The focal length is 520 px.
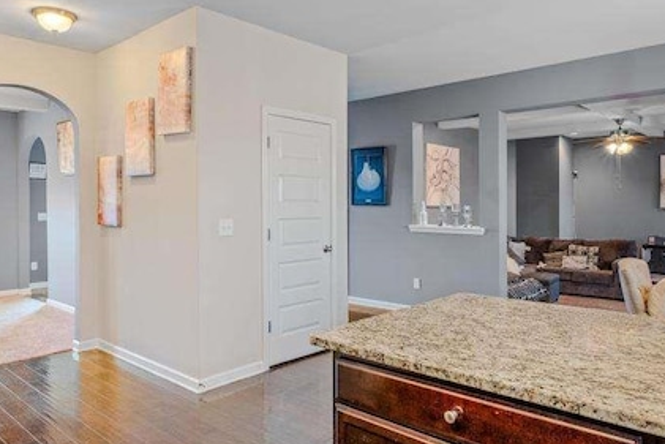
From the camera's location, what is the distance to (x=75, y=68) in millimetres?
4664

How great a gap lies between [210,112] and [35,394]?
2282 millimetres

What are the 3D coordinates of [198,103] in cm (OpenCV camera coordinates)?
(-92, -82, 365)

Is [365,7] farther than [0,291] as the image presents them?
No

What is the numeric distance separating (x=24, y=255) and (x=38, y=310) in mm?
1495

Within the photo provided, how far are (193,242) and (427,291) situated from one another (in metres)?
3.25

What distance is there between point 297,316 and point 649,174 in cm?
828

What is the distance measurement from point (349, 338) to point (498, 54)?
13.0 feet

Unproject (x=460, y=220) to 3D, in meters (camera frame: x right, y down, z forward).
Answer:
(1.70, -0.02, 6.81)

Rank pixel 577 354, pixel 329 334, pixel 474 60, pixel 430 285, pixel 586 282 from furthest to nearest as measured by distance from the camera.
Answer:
pixel 586 282, pixel 430 285, pixel 474 60, pixel 329 334, pixel 577 354

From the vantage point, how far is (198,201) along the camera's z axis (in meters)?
3.65

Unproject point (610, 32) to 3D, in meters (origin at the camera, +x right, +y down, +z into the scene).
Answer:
(2.23, -1.52, 4.07)

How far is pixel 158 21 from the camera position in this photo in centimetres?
394

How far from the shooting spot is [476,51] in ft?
15.2

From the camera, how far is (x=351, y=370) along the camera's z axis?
4.99ft

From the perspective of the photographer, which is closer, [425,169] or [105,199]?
[105,199]

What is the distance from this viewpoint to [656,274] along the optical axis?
8507 millimetres

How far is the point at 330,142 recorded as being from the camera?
15.1 feet

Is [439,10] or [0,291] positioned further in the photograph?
[0,291]

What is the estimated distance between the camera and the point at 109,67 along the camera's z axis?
457 centimetres

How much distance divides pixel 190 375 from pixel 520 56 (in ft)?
12.8

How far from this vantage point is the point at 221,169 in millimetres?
3794

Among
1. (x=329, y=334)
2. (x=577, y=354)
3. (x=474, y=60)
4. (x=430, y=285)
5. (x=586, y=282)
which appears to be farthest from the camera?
(x=586, y=282)
